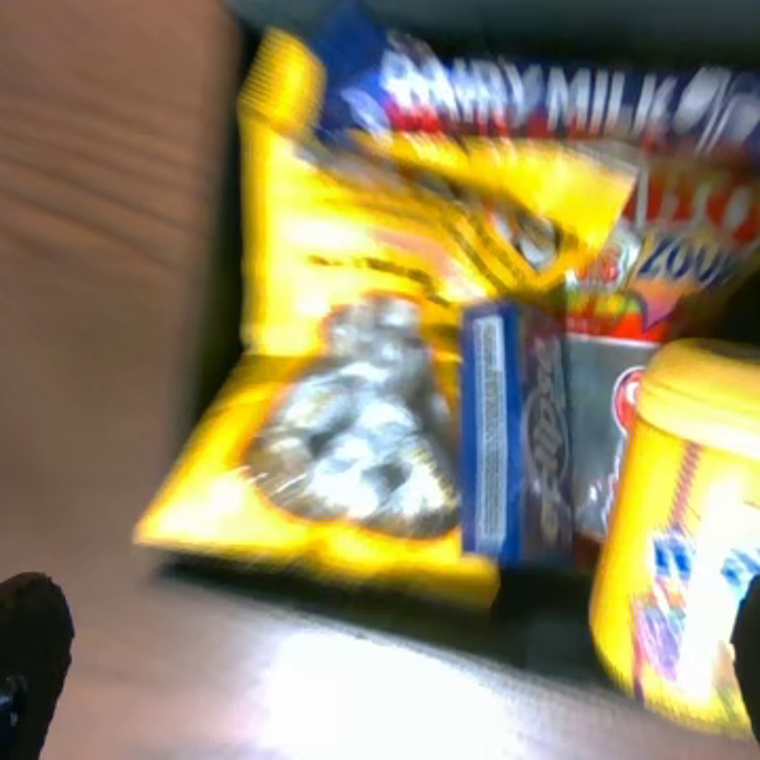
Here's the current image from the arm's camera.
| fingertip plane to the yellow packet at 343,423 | 0.11 metres |
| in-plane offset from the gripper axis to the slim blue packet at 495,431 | 0.03 metres to the right, 0.03 metres down |
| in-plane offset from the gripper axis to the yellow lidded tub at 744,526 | 0.08 metres to the right, 0.03 metres down |
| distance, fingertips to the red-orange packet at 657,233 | 0.16 metres |
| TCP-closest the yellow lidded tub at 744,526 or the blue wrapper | the yellow lidded tub |
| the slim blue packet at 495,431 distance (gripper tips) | 0.11 metres |
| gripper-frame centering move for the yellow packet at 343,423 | 0.02 metres to the left, 0.03 metres down |
